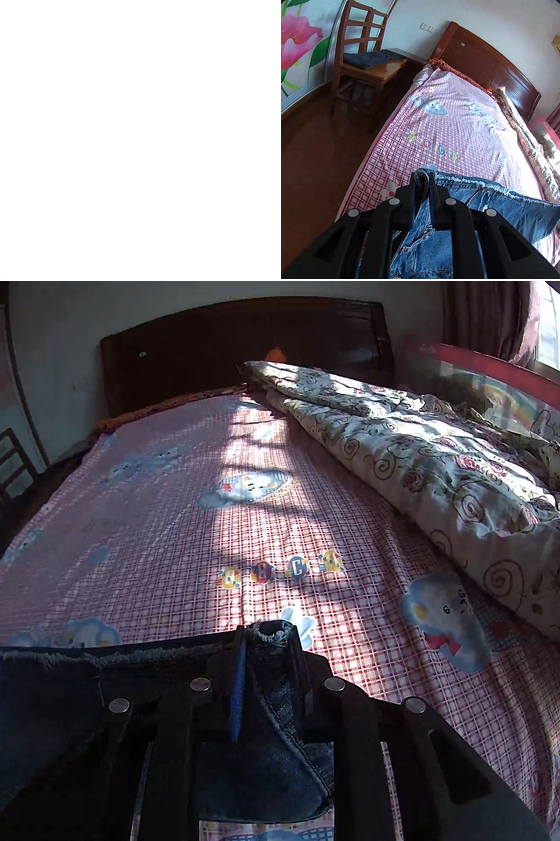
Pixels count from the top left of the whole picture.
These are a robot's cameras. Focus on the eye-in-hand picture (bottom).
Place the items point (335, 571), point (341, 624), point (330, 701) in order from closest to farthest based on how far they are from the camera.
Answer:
point (330, 701), point (341, 624), point (335, 571)

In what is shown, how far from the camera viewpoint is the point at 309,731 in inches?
2.48

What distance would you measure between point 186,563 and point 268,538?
125 mm

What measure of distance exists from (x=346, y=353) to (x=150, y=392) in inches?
46.50

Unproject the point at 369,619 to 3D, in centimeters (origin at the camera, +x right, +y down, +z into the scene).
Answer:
(10.2, 6.5, 28.5)

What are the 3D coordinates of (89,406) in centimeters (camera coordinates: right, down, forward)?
(-124.3, -104.7, 120.6)

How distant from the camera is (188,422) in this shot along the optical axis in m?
0.828

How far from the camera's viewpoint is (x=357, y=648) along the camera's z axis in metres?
0.260

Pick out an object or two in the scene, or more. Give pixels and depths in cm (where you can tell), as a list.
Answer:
- floral quilt (460, 488): 31.5 cm
- pants (21, 695)
- pink checked sheet (180, 549): 39.5 cm

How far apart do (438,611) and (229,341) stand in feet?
5.242

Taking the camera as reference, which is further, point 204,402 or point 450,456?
point 204,402

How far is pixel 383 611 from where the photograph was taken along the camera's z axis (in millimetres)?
289

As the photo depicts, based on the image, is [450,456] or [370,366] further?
[370,366]

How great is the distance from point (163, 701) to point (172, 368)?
166.5 cm

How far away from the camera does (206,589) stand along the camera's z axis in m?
0.336

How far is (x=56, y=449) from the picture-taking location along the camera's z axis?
132.2cm

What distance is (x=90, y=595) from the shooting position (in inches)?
13.26

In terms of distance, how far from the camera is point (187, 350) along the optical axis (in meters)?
1.084
